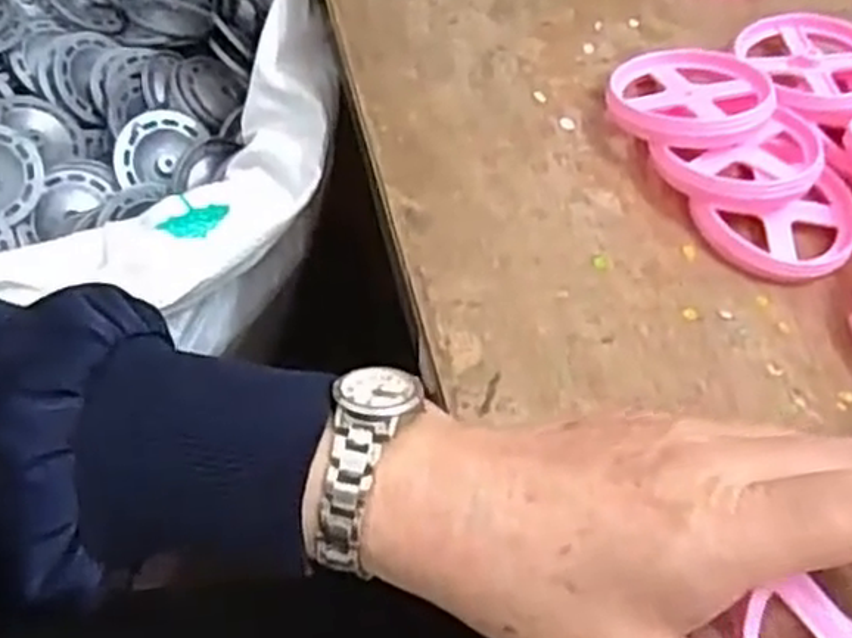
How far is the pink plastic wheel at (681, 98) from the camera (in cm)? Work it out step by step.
Endpoints: (605, 100), (777, 100)
Physical size ≈ 7.2 cm
Size in the image = 777 - 605 = 172 px
Focal length ≈ 960 px
Depth = focal length * physical size / size in the image = 960 * 7.2 / 172 = 40.2 cm
